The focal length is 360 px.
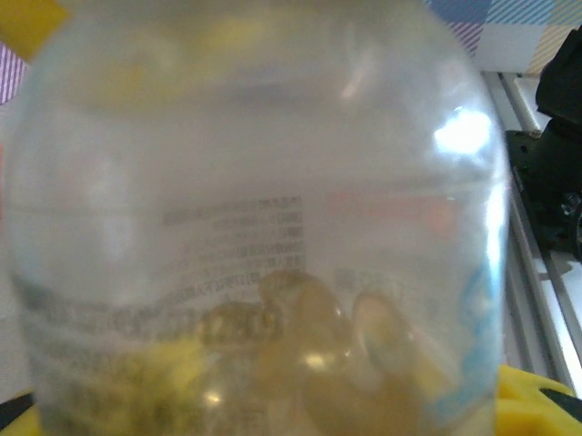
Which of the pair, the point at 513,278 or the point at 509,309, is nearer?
the point at 509,309

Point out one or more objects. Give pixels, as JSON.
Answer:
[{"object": "clear plastic capsule bottle", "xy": [264, 227]}]

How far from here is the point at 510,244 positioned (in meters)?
0.34

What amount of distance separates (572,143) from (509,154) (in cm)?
8.9

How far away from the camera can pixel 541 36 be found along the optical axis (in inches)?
22.04

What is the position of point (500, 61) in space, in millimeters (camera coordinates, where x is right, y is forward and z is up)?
(362, 596, 267)

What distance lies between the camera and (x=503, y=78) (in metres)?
0.59

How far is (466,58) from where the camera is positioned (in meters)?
0.59

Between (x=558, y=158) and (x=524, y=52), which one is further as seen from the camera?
(x=524, y=52)

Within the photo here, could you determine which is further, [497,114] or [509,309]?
[497,114]

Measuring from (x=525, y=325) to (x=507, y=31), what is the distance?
508 millimetres

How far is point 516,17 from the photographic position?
21.66 inches

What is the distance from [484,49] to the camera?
0.59m

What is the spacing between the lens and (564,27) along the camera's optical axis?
0.55 metres

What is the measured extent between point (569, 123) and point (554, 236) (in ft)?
0.34

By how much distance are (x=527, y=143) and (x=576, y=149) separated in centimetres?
11.0

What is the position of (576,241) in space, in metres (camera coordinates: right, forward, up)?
(0.257, 0.312, -0.019)

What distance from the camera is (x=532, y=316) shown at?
28.0cm
